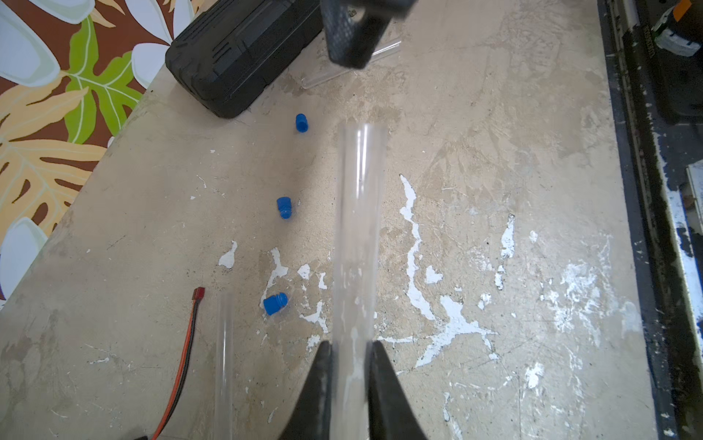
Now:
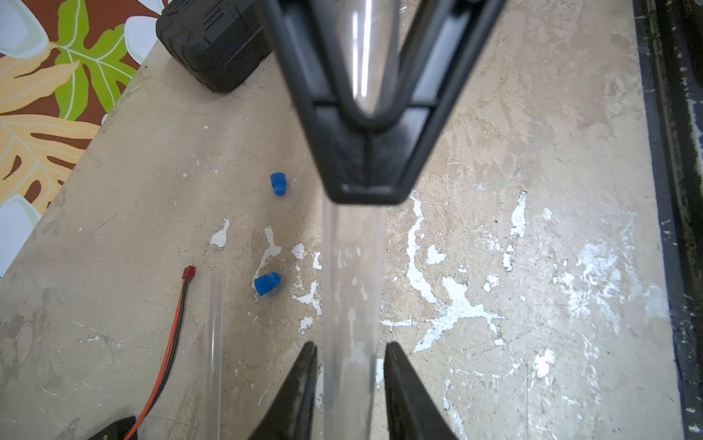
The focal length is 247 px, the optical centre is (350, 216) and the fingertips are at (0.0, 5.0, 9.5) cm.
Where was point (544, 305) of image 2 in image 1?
[533, 321]
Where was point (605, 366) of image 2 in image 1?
[588, 376]
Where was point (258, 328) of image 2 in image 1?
[267, 347]
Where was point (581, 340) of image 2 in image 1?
[566, 353]
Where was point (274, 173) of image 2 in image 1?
[280, 197]
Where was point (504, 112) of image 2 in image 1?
[493, 141]
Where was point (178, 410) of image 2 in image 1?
[190, 429]
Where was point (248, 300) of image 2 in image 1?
[256, 319]
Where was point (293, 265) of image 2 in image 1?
[299, 285]
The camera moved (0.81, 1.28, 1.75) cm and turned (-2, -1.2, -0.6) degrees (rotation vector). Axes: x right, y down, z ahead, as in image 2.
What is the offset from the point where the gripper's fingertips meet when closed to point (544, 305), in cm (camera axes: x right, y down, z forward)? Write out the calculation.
Same point in image 1: (533, 321)
Lens distortion: small
With the camera's turn undone = (533, 321) rotated by (2, 1.2, 0.6) degrees = (537, 314)
Parallax in y = 314 − 305 = 9 px, too small to triangulate
Estimated depth ≈ 18.3 cm
Right of the camera ≈ 14.4 cm
Down from the camera ≈ 6.2 cm
From the fingertips = (right, down, depth) − fingertips = (14.4, 6.2, 18.3) − (0.0, 5.0, 9.5) = (14.4, 1.2, 8.8) cm
Between the fingers? no
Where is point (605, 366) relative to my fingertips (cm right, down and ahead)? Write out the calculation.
Same point in image 1: (588, 376)
Lens distortion: small
With the camera's turn undone = (588, 376) rotated by (2, 1.2, 0.6) degrees = (591, 370)
Parallax in x = 591 − 605 = -14 px
Pixels from centre = 591 − 350 = 241 px
Depth = (focal length × move right − pixels from centre × move ahead) ÷ parallax = (247 × 0.81 − 241 × 1.75) ÷ (-14) = (200.07 − 421.75) ÷ (-14) = -221.68 ÷ (-14) = 15.8 cm
Right of the camera ≈ 16.4 cm
Down from the camera ≈ 8.9 cm
From the fingertips = (right, down, depth) − fingertips = (16.4, 8.9, 15.8) − (0.0, 5.0, 9.5) = (16.4, 3.9, 6.3) cm
Between the fingers? no
